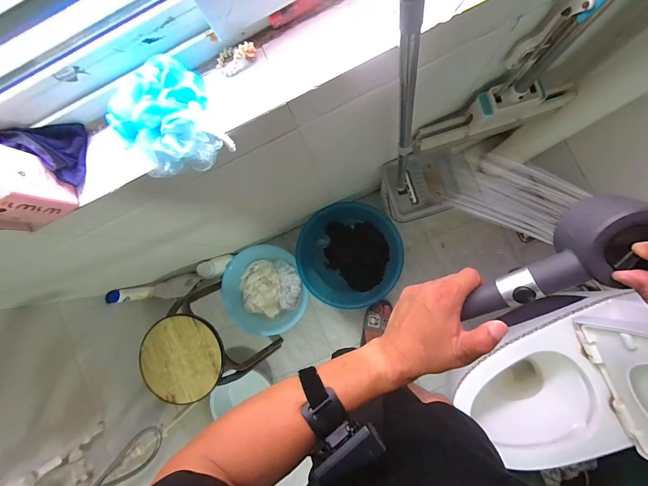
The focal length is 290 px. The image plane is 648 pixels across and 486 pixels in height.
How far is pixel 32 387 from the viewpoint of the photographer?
0.746 metres

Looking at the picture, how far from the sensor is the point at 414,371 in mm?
293

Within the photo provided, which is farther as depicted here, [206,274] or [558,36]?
[206,274]

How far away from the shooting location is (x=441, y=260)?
1220mm

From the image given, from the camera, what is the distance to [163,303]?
116.4 cm

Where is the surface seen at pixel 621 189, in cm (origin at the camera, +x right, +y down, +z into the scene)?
(93.8, -16.8, 89.7)

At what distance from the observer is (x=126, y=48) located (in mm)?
366

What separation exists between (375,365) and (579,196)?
1.157 m

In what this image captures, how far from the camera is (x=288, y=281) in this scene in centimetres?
126.8

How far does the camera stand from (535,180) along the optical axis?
3.699 feet

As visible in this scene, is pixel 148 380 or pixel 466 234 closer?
pixel 148 380

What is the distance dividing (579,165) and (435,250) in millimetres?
559

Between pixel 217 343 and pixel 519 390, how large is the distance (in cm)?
107.0

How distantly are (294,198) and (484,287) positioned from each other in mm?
1008

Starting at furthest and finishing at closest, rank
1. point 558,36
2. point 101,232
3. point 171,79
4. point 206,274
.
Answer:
point 206,274, point 101,232, point 558,36, point 171,79

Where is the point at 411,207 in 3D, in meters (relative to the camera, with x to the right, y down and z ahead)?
(0.284, -0.115, 0.919)

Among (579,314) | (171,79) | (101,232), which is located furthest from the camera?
(101,232)

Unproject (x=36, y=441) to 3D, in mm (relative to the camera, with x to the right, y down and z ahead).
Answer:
(-718, 498, 718)

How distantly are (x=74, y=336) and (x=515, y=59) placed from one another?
134.6 centimetres

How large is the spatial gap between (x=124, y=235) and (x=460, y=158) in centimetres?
137.6

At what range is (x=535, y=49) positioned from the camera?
513mm

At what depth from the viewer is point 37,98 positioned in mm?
407

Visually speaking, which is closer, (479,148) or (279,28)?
(279,28)
